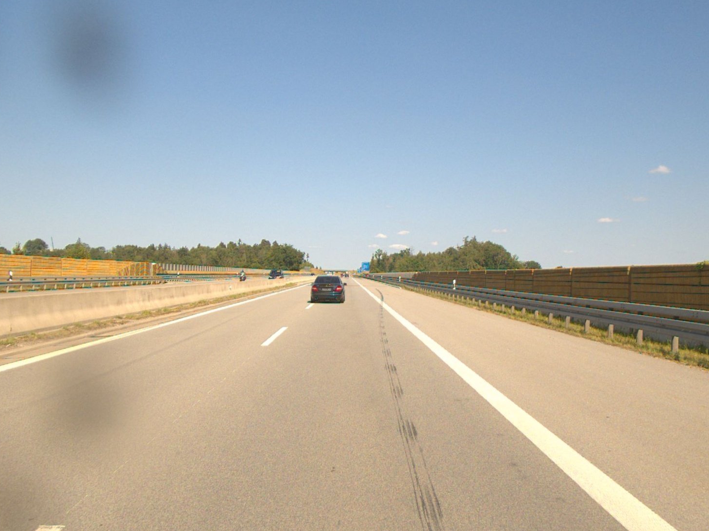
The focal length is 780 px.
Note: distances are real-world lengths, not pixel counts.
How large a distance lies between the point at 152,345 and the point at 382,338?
5.43m

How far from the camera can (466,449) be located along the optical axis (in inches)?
270

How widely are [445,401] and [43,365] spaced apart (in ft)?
23.1

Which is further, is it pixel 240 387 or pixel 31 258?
pixel 31 258

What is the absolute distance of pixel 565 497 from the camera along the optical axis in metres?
5.47

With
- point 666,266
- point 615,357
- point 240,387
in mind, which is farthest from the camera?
point 666,266

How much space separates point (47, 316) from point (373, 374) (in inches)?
407

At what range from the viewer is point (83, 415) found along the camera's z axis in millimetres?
8372

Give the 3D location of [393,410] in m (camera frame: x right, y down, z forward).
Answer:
(0.43, 1.55, 8.81)

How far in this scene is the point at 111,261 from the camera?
7481 cm

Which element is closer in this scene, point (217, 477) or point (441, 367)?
point (217, 477)

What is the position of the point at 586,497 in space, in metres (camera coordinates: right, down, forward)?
(1.65, 1.57, 5.52)

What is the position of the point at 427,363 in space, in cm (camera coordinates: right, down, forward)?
(129, 164, 1375)

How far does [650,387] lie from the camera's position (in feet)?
35.8

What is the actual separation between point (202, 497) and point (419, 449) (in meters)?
2.21

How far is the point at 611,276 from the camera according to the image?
80.1ft

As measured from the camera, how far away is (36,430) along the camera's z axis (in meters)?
7.54

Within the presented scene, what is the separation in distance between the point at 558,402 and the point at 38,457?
5868mm

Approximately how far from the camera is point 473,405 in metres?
9.16

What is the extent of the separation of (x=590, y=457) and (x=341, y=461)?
84.3 inches

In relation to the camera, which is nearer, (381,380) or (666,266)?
(381,380)

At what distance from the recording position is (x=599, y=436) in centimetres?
744

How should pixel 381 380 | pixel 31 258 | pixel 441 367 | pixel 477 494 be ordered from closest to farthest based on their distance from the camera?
pixel 477 494 → pixel 381 380 → pixel 441 367 → pixel 31 258
